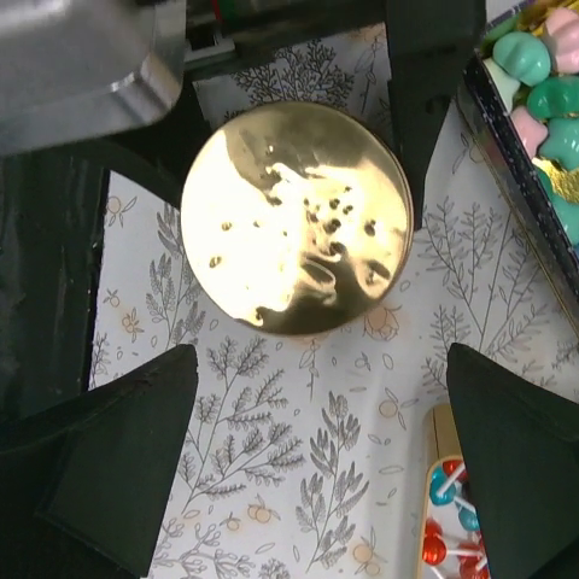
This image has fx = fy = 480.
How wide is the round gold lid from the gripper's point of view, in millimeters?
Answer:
About 81 mm
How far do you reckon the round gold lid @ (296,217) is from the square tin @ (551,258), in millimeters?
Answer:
About 102 mm
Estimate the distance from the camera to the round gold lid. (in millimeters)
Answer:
About 164 mm
